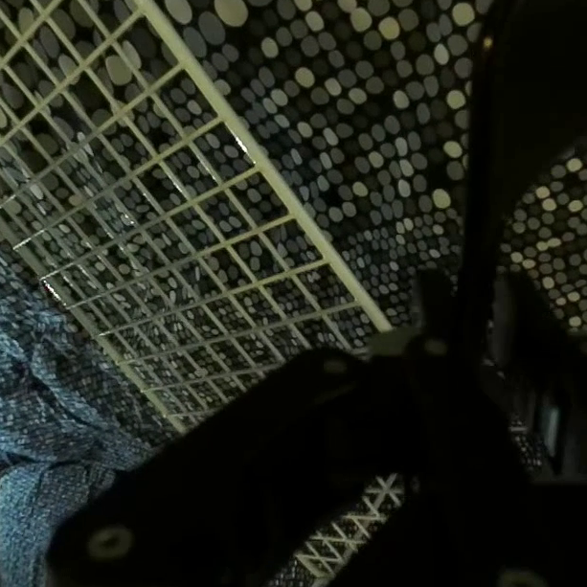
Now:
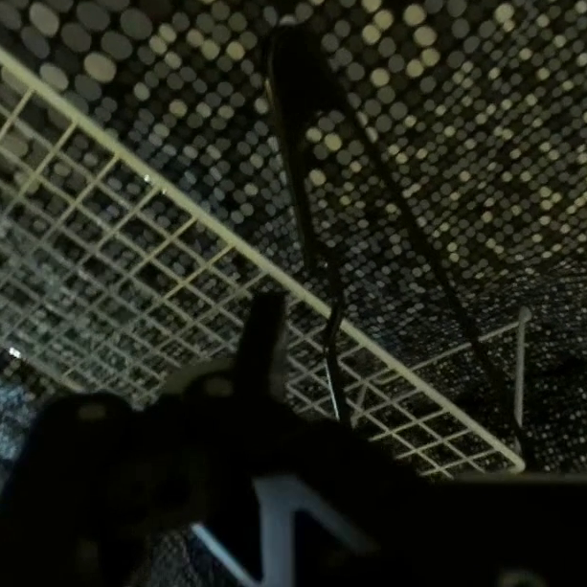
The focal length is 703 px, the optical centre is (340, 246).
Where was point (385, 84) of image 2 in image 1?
hidden
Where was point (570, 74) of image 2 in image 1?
out of view
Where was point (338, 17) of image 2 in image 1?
hidden
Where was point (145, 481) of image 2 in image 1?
on the gripper
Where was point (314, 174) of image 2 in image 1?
[438, 194]
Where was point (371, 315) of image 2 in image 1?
hidden
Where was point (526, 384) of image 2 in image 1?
out of view
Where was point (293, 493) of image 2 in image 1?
on the gripper
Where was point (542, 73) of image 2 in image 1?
out of view
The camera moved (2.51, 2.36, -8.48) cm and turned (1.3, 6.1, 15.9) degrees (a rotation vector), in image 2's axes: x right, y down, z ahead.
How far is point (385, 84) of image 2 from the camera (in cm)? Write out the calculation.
Same point in image 1: hidden, so can't triangulate
Estimated depth ≈ 49.4 cm
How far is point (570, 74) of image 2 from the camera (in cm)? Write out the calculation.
Same point in image 1: out of view, so can't triangulate
Estimated depth ≈ 49.2 cm
